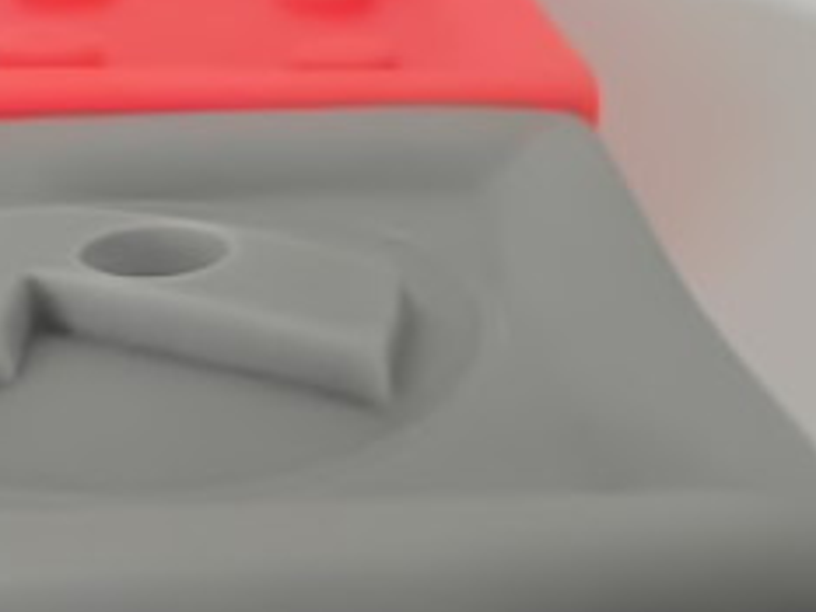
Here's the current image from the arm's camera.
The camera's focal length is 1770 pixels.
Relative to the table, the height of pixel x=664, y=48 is 0.00 meters.
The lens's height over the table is 0.16 meters.
